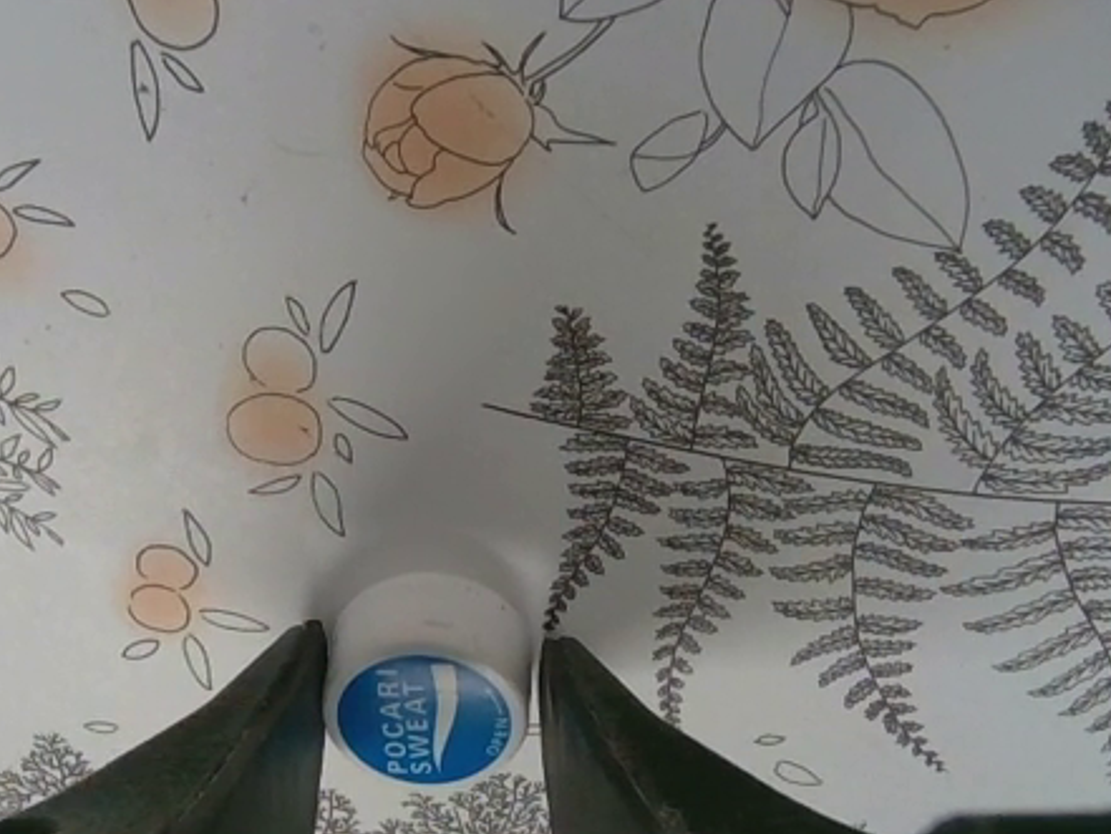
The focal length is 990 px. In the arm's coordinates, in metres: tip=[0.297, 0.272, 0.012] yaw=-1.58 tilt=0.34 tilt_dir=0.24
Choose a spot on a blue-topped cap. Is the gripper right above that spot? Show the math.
Blue-topped cap: at (424, 709)
Where the gripper would land: (431, 652)
Gap right in the picture ≈ 0.000 m
Gap up in the picture ≈ 0.003 m
Picture right, in the arm's axes = (cos(yaw), sin(yaw)) = (cos(-1.58), sin(-1.58)) = (-0.009, -1.000)
Picture up, in the arm's axes = (-sin(yaw), cos(yaw)) = (1.000, -0.009)
Move = gap right × picture right + gap up × picture up = 0.000 × (-0.009, -1.000) + 0.003 × (1.000, -0.009) = (0.003, 0.000) m
Target = tip + move = (0.297, 0.272) + (0.003, 0.000) = (0.300, 0.272) m
Distance to move = √(0.003² + 0.000²) = 0.003 m
Lined up (within 0.02 m)? 0.003 < 0.02, so yes
